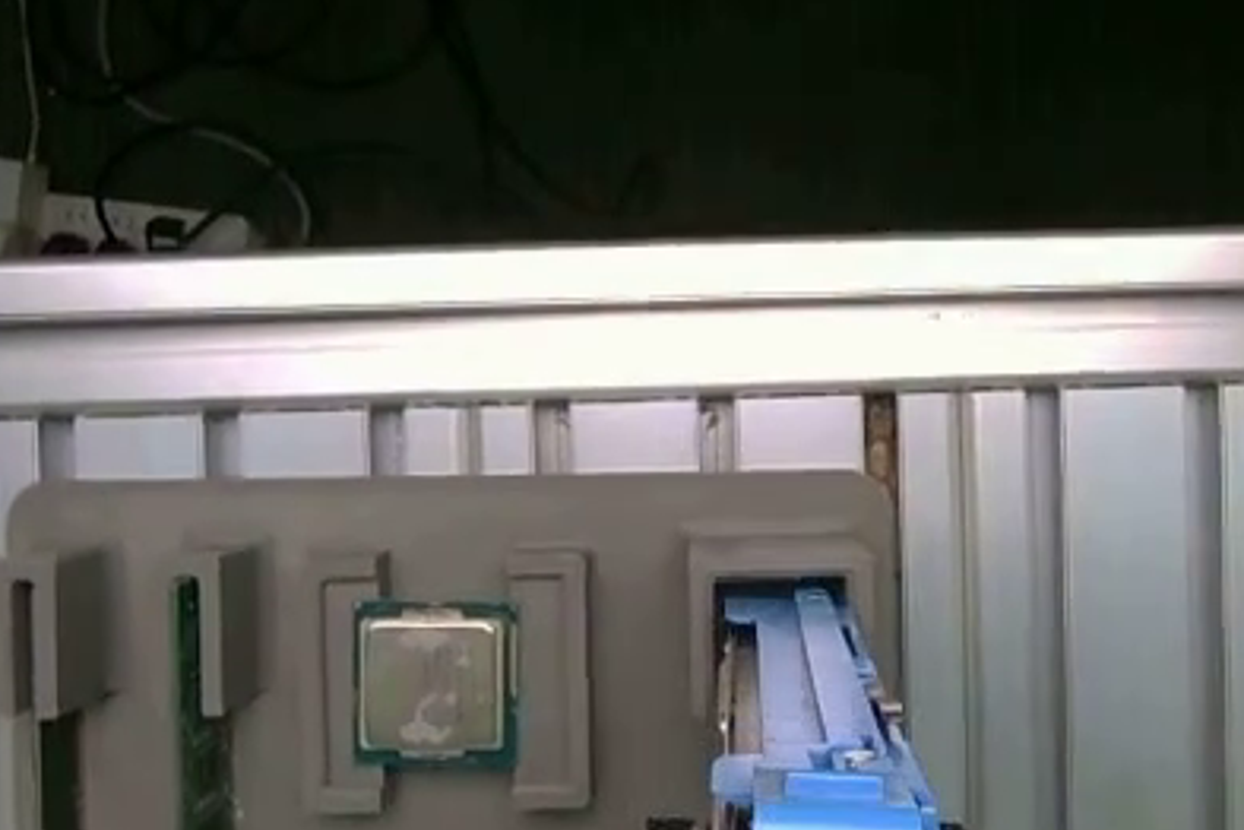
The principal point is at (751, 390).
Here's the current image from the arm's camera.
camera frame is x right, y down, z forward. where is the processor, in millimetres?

(-71, 65, 281)

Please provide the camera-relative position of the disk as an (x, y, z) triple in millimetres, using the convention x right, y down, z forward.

(7, 45, 182)

